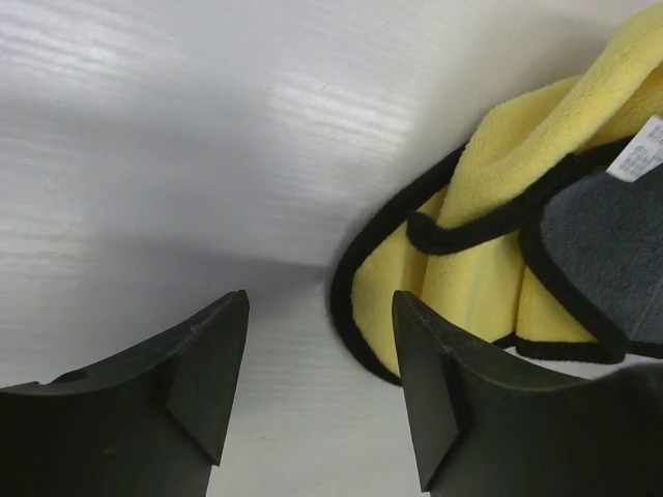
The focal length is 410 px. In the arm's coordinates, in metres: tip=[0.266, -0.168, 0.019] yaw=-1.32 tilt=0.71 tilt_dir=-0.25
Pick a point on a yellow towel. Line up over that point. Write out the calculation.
Yellow towel: pixel (472, 279)
Going straight down, the gripper lands at: (309, 289)
Offset right in the image ≈ 0.061 m
Offset up in the image ≈ 0.002 m
Image right, in the arm's axes = (cos(yaw), sin(yaw)) = (cos(-1.32), sin(-1.32)) = (0.248, -0.969)
Image up, in the arm's axes = (-sin(yaw), cos(yaw)) = (0.969, 0.248)
Move = offset right × image right + offset up × image up = 0.061 × (0.248, -0.969) + 0.002 × (0.969, 0.248) = (0.017, -0.059) m
Goal = tip + move = (0.266, -0.168) + (0.017, -0.059) = (0.283, -0.227) m
Distance to move = √(0.017² + (-0.059)²) = 0.061 m
Lined up already (within 0.02 m)? 0.061 ≥ 0.02, so no
